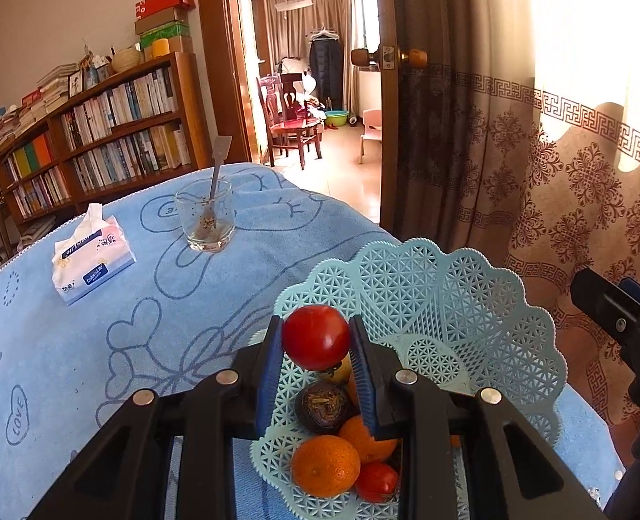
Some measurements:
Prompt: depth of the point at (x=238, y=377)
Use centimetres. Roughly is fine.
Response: Along the camera's viewing axis, the point at (x=238, y=377) is 8 centimetres out.

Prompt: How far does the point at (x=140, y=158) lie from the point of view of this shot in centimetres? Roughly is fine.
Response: The depth of the point at (x=140, y=158) is 107 centimetres.

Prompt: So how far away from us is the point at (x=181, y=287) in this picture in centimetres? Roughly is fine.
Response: In this image, the depth of the point at (x=181, y=287) is roughly 29 centimetres.

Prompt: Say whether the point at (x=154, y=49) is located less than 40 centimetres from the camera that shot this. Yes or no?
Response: No.

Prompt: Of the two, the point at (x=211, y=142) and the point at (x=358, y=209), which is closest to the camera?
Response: Between the point at (x=211, y=142) and the point at (x=358, y=209), the lens is nearest to the point at (x=211, y=142).

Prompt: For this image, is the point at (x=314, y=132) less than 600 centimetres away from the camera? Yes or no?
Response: Yes.

